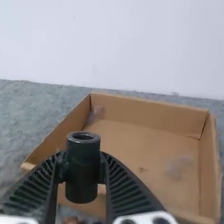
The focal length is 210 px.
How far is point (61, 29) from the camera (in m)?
0.375
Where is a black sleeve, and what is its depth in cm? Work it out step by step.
Location: (82, 163)
Opposite edges: (82, 131), (82, 203)
Apparent size = 203 − 131 = 72 px
Physical size ≈ 3.9 cm
Distance from the camera = focal length × physical size / apparent size = 210 × 3.9 / 72 = 11.4 cm
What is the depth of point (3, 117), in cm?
33.8
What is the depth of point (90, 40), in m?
0.372
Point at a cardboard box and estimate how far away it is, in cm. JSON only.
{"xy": [148, 109], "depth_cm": 28.2}
